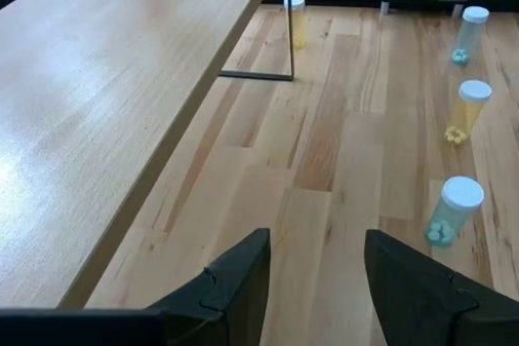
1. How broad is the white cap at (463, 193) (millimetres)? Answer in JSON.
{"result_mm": 28}
